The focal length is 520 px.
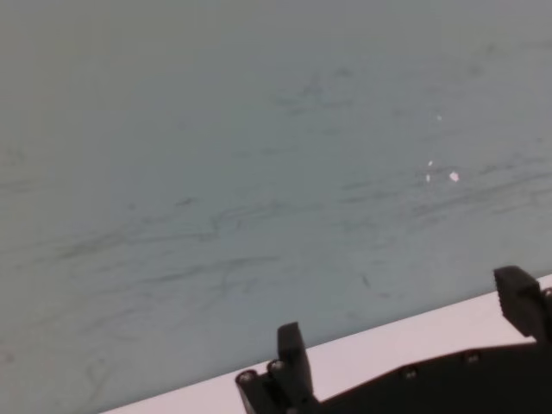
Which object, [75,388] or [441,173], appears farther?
[441,173]

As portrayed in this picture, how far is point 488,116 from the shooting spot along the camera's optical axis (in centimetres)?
49.7

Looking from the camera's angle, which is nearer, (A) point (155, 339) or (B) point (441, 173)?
(A) point (155, 339)

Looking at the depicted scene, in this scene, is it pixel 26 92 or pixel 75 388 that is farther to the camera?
pixel 75 388

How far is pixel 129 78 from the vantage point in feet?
1.392

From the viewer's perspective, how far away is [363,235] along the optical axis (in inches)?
19.33

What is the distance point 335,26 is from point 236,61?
0.092 m

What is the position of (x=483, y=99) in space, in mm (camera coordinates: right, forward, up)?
(190, 493, 110)

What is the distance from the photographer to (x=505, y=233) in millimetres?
522

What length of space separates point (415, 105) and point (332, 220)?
13.0 cm

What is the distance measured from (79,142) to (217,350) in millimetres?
219

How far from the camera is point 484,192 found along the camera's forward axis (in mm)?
509

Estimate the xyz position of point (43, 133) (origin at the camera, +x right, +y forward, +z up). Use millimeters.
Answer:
(-191, 418, 67)

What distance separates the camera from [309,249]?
482 mm

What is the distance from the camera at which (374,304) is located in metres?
0.505

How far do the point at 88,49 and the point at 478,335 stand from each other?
1.313ft

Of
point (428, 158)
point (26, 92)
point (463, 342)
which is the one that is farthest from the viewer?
point (428, 158)

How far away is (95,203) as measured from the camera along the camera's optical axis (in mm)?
436

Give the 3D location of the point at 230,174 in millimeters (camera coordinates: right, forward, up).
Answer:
(-46, 455, 37)

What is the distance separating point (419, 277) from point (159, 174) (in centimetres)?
26.6

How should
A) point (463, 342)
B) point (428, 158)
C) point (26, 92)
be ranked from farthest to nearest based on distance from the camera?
point (428, 158)
point (463, 342)
point (26, 92)

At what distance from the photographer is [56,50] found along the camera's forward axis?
1.342 ft

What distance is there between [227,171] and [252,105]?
6.1 cm
